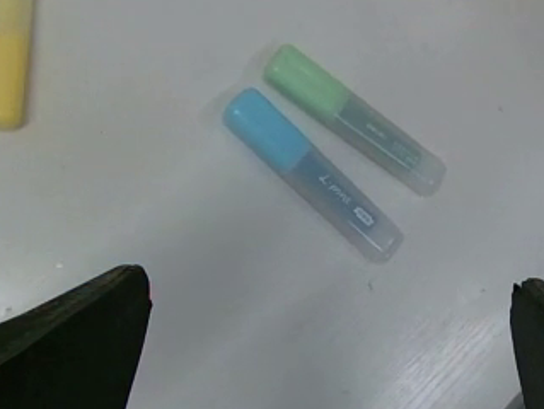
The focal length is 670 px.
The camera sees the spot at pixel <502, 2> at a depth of 42.7 cm.
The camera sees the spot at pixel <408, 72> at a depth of 39.7 cm.
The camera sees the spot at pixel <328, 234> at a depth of 36.3 cm.
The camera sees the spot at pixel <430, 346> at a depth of 36.9 cm.
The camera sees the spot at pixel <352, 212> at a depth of 36.1 cm.
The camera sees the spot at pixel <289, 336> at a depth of 34.7 cm.
